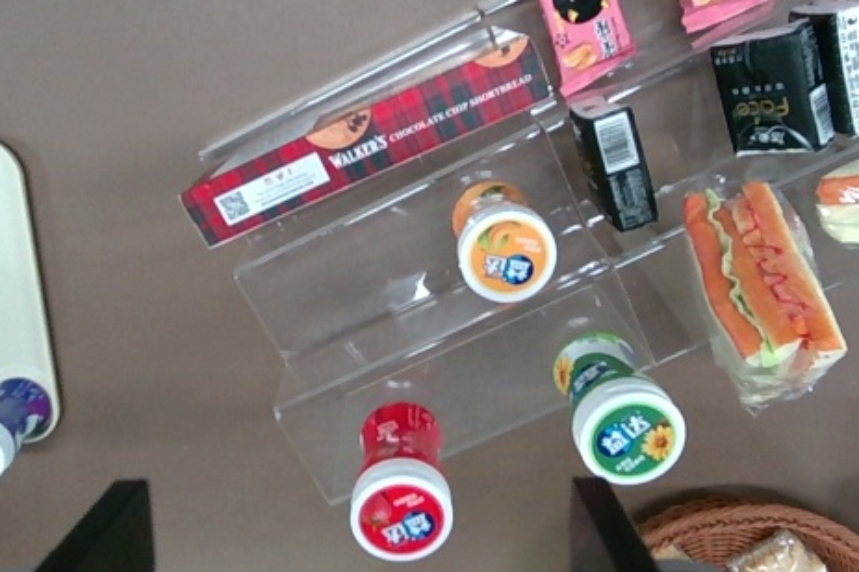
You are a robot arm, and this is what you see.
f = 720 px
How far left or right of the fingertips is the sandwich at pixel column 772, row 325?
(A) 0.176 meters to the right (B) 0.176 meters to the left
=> (A) 0.176 meters to the right
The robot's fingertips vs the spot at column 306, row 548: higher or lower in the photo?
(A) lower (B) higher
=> (B) higher
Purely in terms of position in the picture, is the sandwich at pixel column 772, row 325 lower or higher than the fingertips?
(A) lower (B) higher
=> (B) higher
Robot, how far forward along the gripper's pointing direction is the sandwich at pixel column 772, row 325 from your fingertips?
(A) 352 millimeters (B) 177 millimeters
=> (B) 177 millimeters
